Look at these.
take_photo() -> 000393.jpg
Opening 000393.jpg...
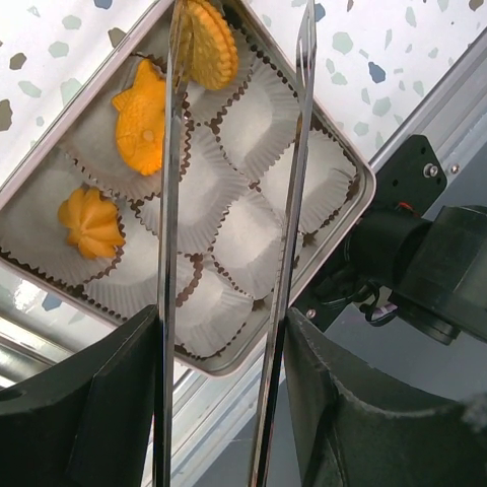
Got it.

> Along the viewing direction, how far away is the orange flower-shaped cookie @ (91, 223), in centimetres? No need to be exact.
22 cm.
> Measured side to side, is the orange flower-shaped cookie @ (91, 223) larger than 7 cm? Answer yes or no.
No.
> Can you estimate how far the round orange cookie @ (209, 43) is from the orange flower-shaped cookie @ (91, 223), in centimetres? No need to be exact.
12 cm.
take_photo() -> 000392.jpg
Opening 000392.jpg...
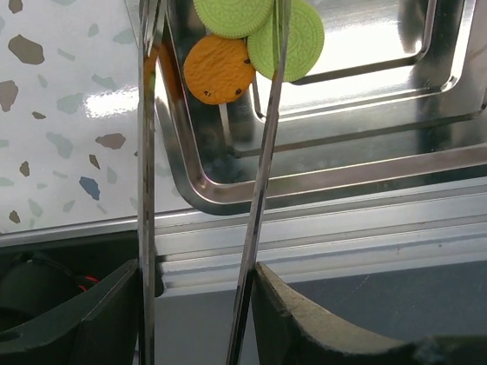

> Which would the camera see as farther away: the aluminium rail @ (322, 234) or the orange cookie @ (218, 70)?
The aluminium rail.
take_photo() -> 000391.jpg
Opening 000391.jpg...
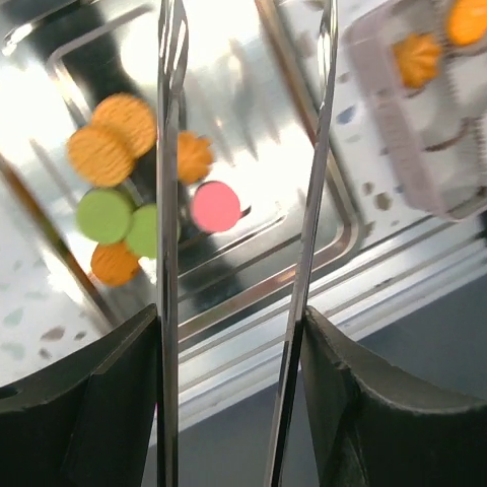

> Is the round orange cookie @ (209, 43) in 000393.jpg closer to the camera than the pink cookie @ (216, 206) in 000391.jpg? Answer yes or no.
Yes.
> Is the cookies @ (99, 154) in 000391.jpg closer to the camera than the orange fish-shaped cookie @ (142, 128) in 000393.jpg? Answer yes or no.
No.
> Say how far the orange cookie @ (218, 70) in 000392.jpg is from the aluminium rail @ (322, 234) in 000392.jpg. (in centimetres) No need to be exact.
16 cm.
